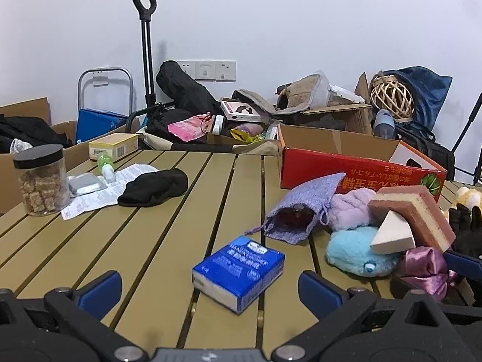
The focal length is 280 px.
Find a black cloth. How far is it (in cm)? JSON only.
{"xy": [153, 187], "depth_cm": 41.7}
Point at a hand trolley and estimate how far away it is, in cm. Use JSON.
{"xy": [146, 49], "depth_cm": 86.6}
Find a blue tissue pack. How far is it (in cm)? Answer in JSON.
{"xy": [239, 278], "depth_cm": 23.0}
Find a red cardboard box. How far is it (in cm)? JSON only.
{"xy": [353, 168], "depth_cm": 41.9}
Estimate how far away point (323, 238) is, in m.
0.328
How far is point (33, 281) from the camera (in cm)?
24.6
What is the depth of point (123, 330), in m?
0.204
